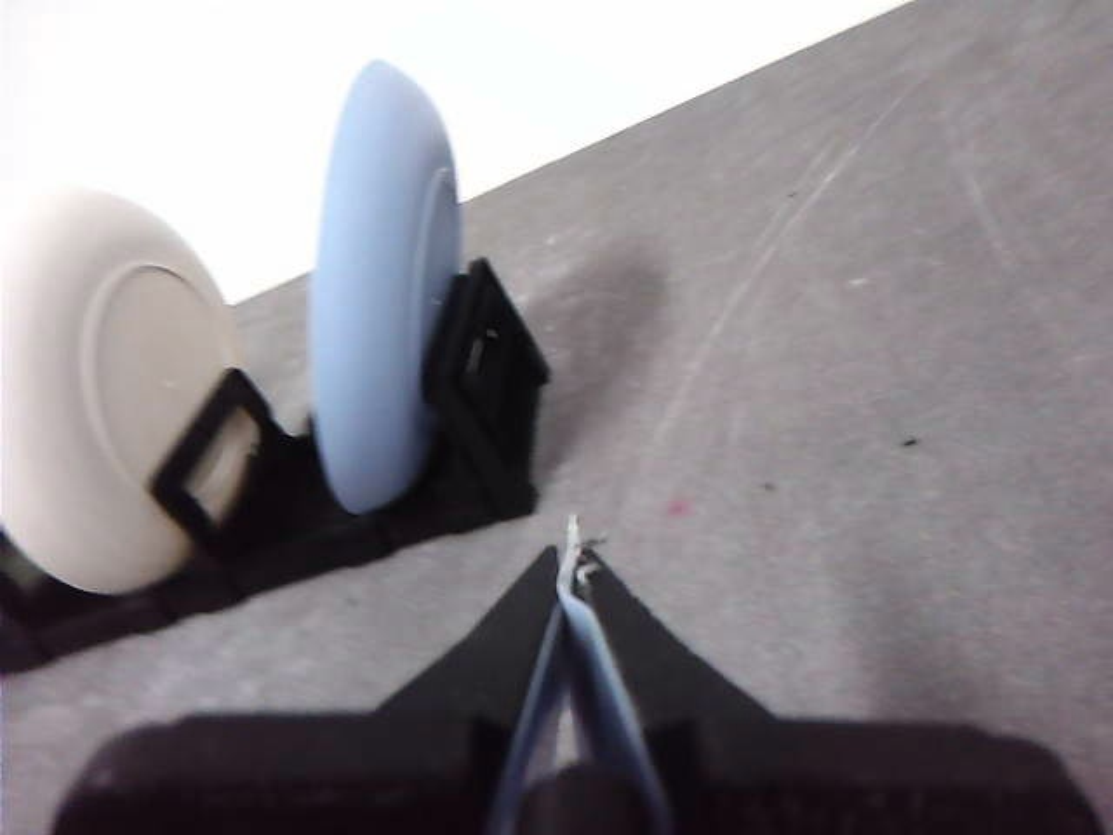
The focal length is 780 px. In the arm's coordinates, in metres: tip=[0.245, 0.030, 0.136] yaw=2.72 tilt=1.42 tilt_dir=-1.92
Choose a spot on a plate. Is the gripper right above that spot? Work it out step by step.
Plate: pixel (388, 253)
Spot straight below the gripper: below the picture
Error right in the picture: about -0.065 m
Error up in the picture: about 0.179 m
Picture right, in the arm's axes = (cos(yaw), sin(yaw)) = (cos(2.72), sin(2.72)) = (-0.912, 0.409)
Picture up, in the arm's axes = (-sin(yaw), cos(yaw)) = (-0.409, -0.912)
Move = error right * picture right + error up * picture up = -0.065 * (-0.912, 0.409) + 0.179 * (-0.409, -0.912) = (-0.014, -0.190) m
Goal = tip + move = (0.245, 0.030) + (-0.014, -0.190) = (0.231, -0.160) m
Length of the move = sqrt((-0.014)^2 + (-0.190)^2) = 0.191 m
Lined up (within 0.02 m)? 0.191 >= 0.02, so no
